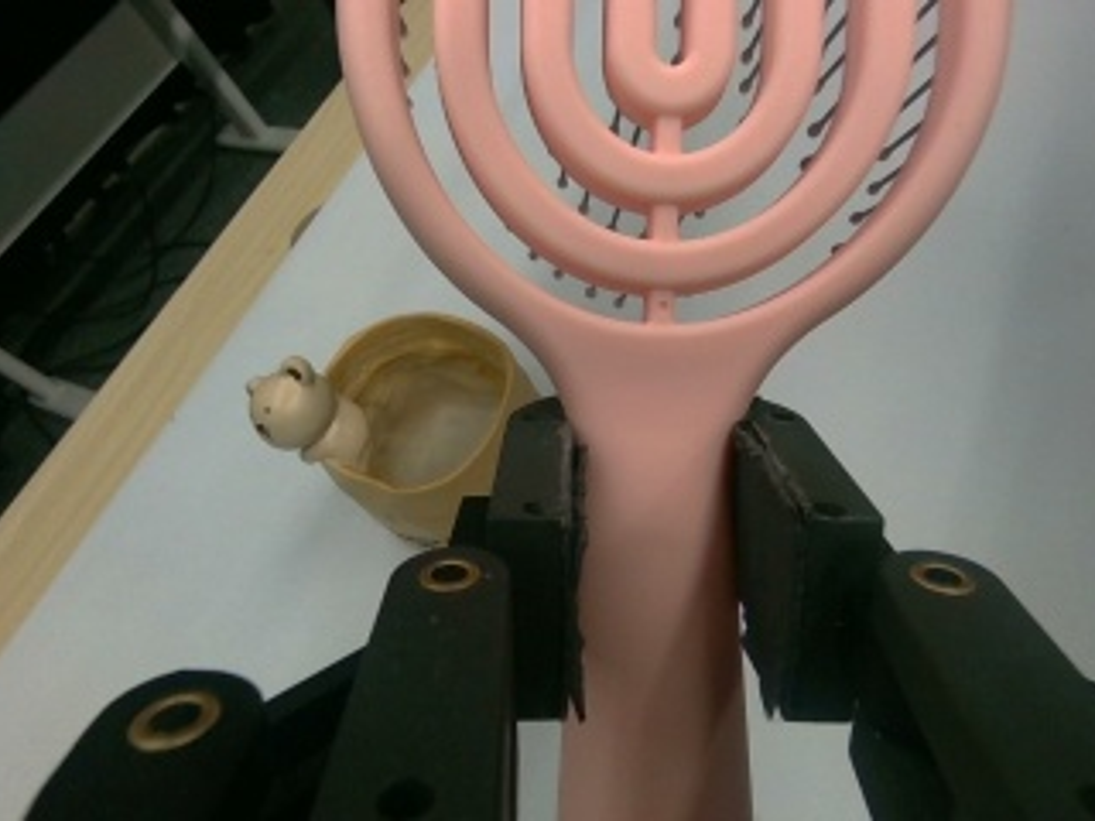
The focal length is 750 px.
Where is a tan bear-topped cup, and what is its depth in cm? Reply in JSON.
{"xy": [402, 419], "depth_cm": 28.5}
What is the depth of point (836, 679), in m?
0.07
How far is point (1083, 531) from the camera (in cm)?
24.0
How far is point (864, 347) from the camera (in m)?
0.30
